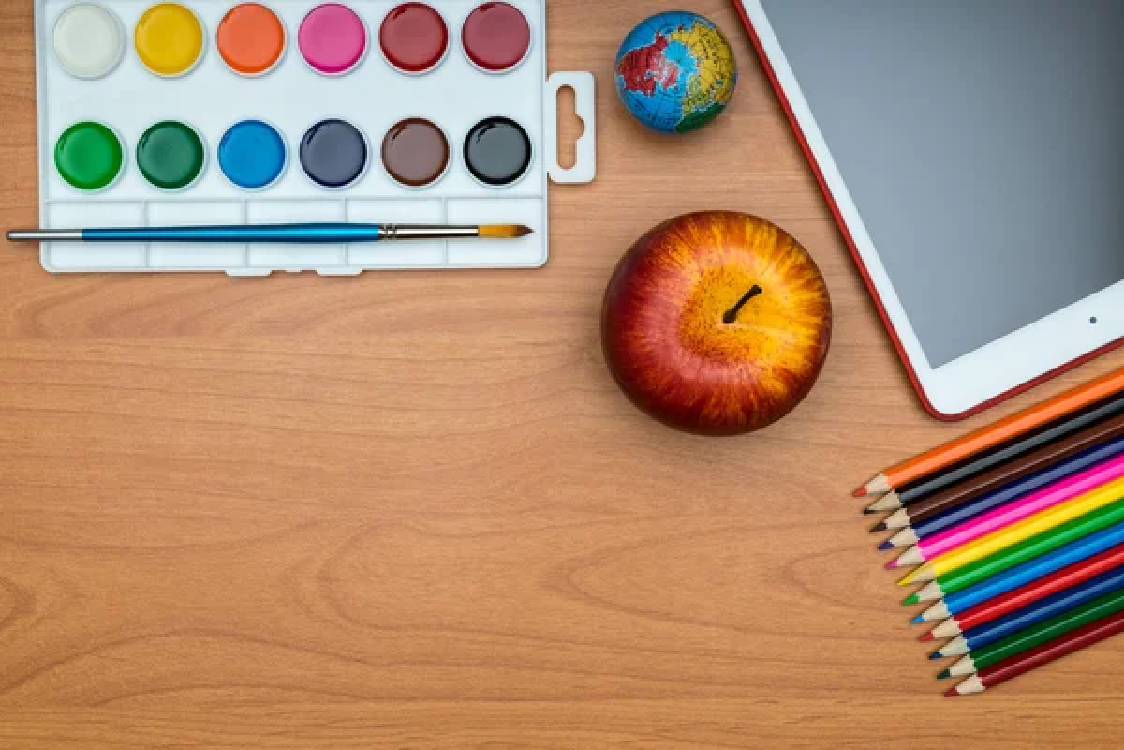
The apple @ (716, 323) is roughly 7.1 cm across.
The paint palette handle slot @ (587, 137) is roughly 1.7 cm across.
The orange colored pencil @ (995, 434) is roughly 0.6 cm across.
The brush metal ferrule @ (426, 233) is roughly 0.4 cm across.
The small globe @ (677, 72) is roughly 3.8 cm across.
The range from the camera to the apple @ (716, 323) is 51.4 cm.
